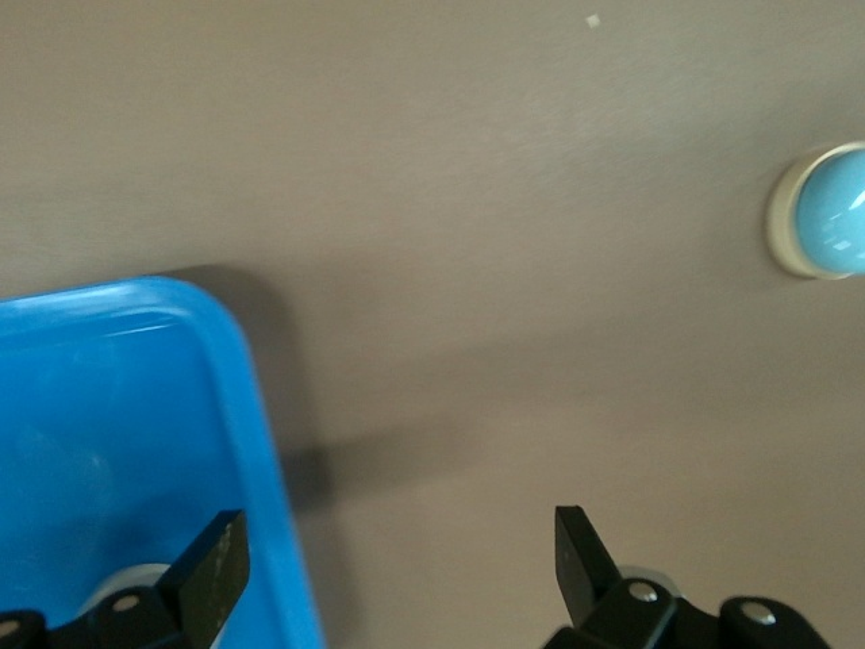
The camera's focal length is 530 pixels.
Input: How far ahead of your fingertips is the bright-blue tray near (133, 429), counting only the way the gripper faces? A rough figure will do.
Output: 8 cm
Input: The bright-blue tray near (133, 429), left or right of the fingertips, and how much? A rough figure will do.
Output: 13 cm to the left
